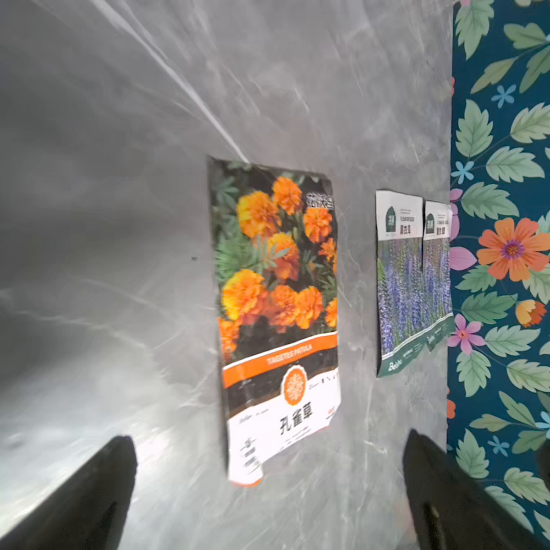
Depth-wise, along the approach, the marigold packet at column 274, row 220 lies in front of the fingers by 13 cm.
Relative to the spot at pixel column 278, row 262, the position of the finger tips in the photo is lower.
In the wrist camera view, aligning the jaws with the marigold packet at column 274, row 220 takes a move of 0 cm left and 3 cm up.
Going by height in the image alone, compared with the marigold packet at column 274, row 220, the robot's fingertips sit lower.
